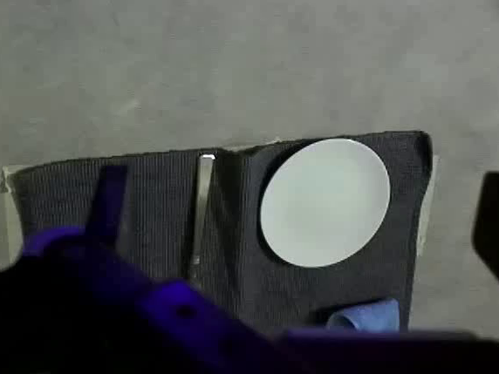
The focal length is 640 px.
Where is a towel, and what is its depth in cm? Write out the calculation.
Pixel: (372, 316)
Edge pixels: (330, 315), (399, 315)
Apparent size = 399 - 330 = 69 px
Actual size ~ 7.7 cm
Distance from the camera = focal length * actual size / apparent size = 640 * 7.7 / 69 = 71.4 cm
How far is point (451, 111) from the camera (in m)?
0.661
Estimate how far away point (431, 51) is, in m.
0.632
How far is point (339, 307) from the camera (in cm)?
70.1
